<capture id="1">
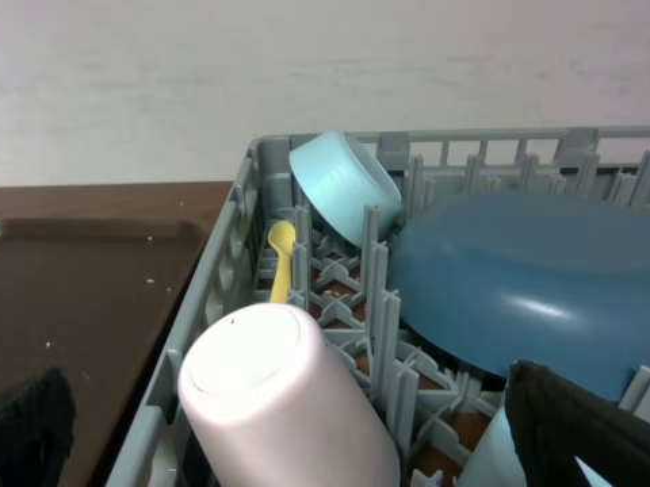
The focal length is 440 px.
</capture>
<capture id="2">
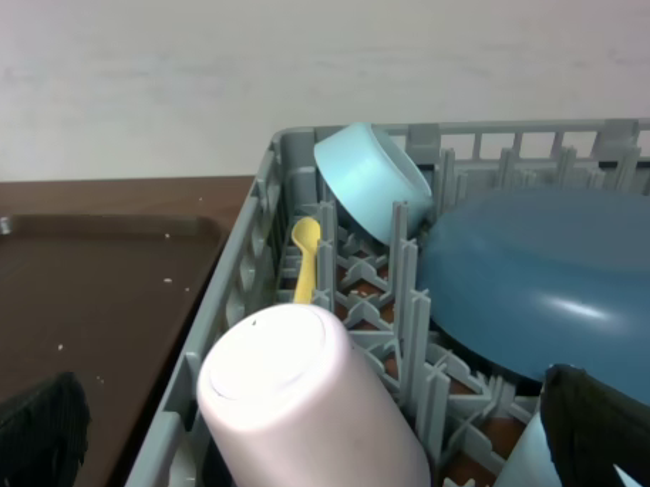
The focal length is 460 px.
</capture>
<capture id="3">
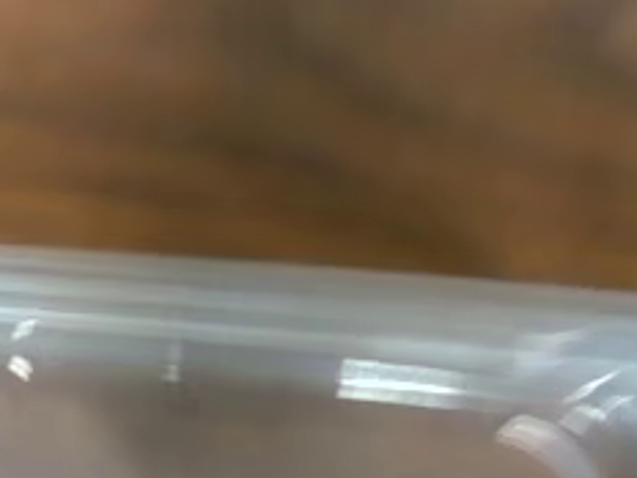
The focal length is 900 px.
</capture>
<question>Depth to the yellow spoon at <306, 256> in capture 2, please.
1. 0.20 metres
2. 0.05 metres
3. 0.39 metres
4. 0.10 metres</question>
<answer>3.</answer>
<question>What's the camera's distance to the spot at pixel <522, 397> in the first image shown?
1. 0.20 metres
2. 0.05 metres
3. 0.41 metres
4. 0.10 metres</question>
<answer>4.</answer>
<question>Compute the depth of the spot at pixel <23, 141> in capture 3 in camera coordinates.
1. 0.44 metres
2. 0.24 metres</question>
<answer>2.</answer>
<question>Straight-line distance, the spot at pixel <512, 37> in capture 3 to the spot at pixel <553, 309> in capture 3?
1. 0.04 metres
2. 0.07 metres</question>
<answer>2.</answer>
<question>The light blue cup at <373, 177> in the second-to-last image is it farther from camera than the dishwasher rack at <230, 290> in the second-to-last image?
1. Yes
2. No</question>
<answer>1.</answer>
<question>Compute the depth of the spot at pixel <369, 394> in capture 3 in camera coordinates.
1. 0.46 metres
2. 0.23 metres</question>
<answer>2.</answer>
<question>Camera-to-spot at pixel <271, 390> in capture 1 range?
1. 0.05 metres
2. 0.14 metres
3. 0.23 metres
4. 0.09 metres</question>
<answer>2.</answer>
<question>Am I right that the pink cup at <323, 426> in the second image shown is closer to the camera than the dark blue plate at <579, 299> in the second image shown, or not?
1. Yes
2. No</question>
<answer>1.</answer>
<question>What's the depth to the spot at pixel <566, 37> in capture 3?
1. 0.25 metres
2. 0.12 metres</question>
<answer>1.</answer>
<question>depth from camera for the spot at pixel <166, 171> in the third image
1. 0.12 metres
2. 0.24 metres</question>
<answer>2.</answer>
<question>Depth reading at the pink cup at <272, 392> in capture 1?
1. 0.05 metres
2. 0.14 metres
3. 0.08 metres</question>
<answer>2.</answer>
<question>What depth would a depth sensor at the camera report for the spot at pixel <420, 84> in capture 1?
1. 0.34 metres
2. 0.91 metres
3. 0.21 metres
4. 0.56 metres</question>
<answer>4.</answer>
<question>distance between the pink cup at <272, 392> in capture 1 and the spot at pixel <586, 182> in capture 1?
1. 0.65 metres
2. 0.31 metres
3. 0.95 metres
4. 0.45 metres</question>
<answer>4.</answer>
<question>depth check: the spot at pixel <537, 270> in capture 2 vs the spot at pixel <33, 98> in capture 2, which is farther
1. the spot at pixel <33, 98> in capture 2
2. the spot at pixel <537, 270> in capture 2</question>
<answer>1.</answer>
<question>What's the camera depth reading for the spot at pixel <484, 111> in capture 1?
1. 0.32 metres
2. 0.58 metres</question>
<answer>2.</answer>
